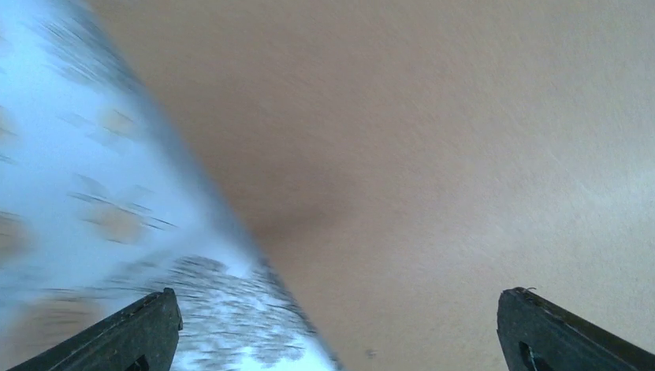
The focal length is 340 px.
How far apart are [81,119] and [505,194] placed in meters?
0.252

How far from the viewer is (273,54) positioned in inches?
7.02

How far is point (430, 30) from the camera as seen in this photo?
0.240 meters

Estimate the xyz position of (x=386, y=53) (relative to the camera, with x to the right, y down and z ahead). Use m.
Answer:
(0.038, -0.083, 0.216)

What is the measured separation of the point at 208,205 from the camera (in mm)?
149

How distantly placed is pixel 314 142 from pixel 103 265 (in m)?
0.107

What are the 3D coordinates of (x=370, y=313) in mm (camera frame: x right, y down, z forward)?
(22, 66, 175)

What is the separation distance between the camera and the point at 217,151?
0.155 meters

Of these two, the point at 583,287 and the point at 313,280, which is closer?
the point at 313,280

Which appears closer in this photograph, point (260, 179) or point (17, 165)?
point (17, 165)

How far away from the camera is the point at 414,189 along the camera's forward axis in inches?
8.06

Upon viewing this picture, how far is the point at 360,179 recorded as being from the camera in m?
0.188

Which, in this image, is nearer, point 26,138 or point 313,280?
point 26,138

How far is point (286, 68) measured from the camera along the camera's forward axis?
0.591 feet

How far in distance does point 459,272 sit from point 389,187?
7.1cm

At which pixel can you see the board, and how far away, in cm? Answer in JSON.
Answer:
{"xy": [468, 155], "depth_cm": 23.3}

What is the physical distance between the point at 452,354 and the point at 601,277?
0.181 meters

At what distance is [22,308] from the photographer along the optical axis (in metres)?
0.115
